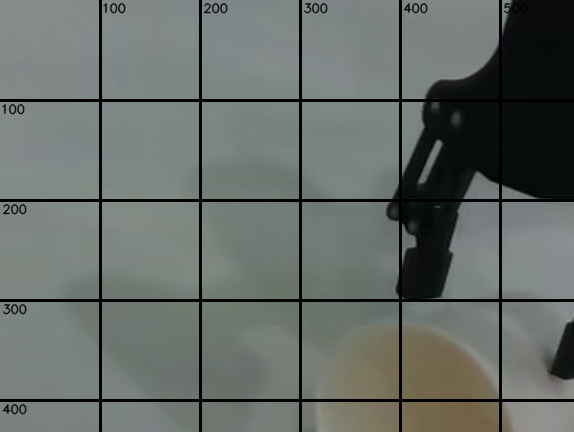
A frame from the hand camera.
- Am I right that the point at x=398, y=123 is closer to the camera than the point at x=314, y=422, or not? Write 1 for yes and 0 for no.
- 0
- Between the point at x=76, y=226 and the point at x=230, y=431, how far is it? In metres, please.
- About 0.145 m
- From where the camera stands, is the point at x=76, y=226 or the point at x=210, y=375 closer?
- The point at x=210, y=375
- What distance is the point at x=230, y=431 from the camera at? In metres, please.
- About 0.386 m
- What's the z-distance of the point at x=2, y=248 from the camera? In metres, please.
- About 0.465 m
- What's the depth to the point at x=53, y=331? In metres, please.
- About 0.420 m
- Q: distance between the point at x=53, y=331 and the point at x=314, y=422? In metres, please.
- About 0.108 m
